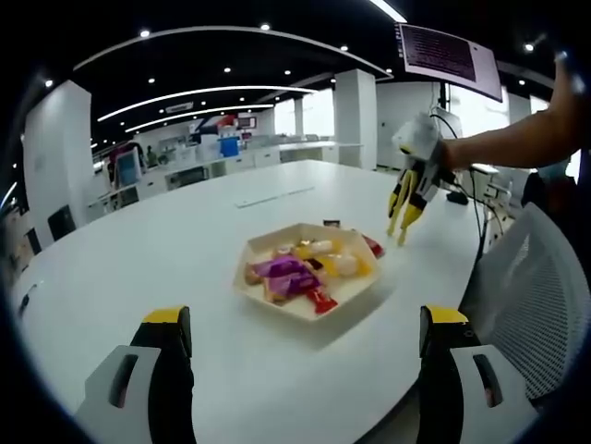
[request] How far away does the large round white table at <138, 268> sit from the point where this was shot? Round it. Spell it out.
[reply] thirty centimetres
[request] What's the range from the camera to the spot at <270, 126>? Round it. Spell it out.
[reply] five hundred ninety-three centimetres
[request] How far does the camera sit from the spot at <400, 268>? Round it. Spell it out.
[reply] twenty-nine centimetres
